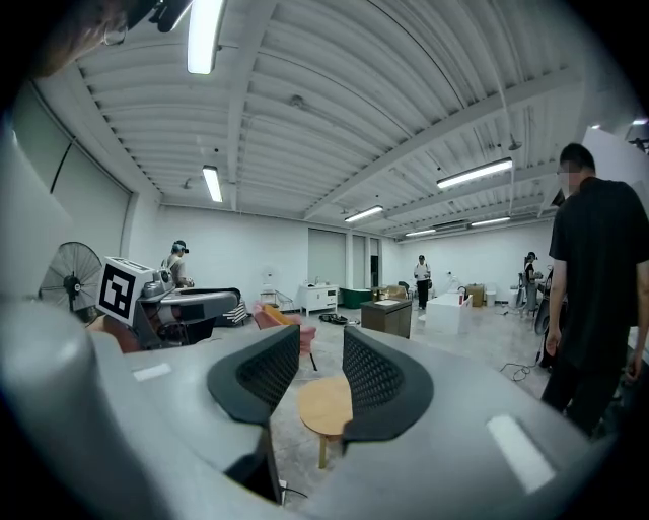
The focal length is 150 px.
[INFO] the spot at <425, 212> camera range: 399.1 cm
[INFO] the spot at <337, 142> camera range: 173.3 cm
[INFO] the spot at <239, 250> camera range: 373.0 cm
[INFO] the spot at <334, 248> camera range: 531.9 cm
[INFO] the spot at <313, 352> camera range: 216.3 cm
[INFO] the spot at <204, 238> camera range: 329.7 cm
